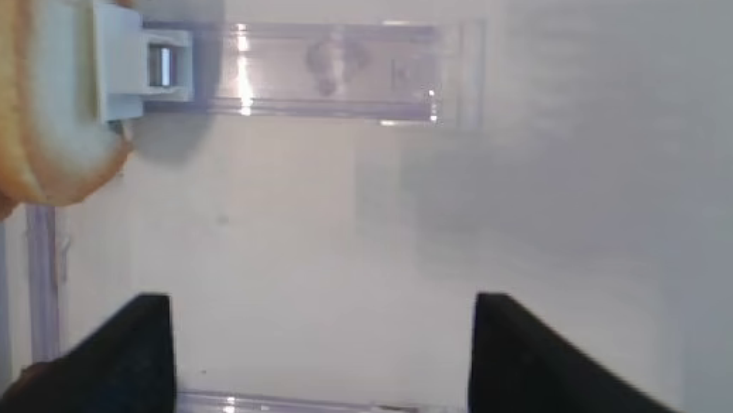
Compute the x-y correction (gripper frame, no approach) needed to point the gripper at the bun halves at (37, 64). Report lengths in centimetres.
The sideways and vertical offset from the gripper's axis to the bun halves at (37, 64) is 7.5cm left and 3.3cm up.

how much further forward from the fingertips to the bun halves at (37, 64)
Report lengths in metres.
The gripper's remaining advance to be level with the bun halves at (37, 64) is 0.080m.

